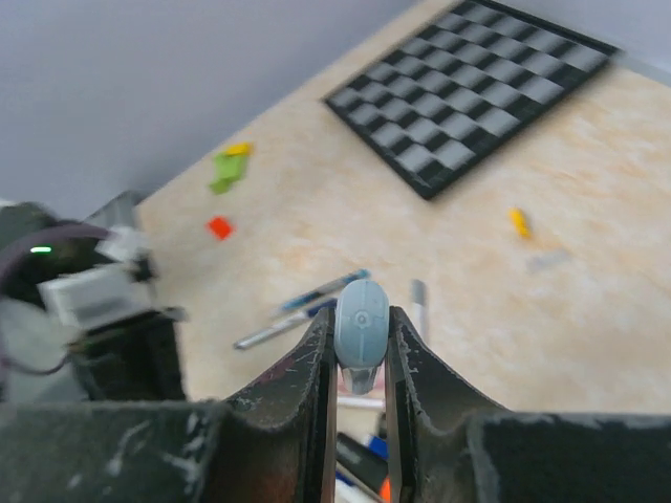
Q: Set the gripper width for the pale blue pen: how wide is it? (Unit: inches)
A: 0.5 inches
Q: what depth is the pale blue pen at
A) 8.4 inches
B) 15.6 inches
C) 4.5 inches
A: C)
